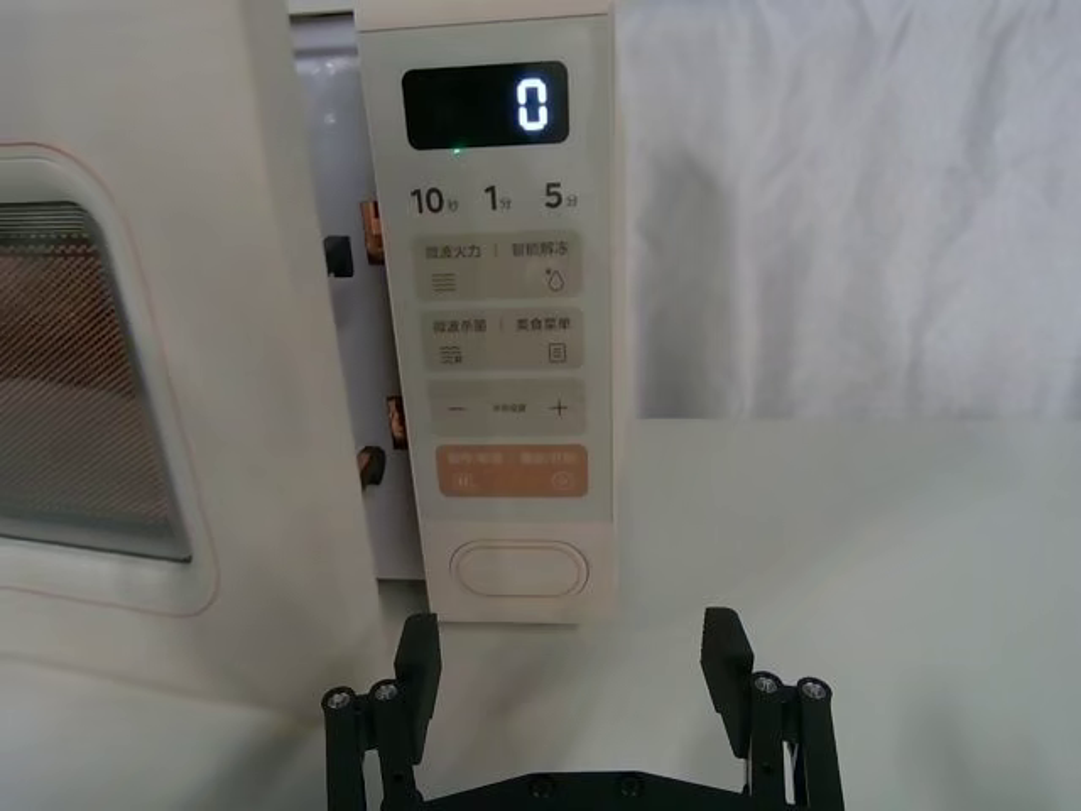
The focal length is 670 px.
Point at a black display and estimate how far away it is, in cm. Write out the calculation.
Pixel: (482, 105)
Edges: (405, 110), (565, 101)
Apparent size = √((565 - 405)² + (110 - 101)²) = 160 px
Actual size ≈ 5.1 cm
Depth = focal length · actual size / apparent size = 670 · 5.1 / 160 = 21.4 cm
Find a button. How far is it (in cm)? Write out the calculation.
Pixel: (549, 570)
Edges: (451, 569), (586, 569)
Apparent size = 586 - 451 = 135 px
Actual size ≈ 5.7 cm
Depth = focal length · actual size / apparent size = 670 · 5.7 / 135 = 28.3 cm
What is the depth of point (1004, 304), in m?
0.530
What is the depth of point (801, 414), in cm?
59.0
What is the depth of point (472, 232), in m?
0.225
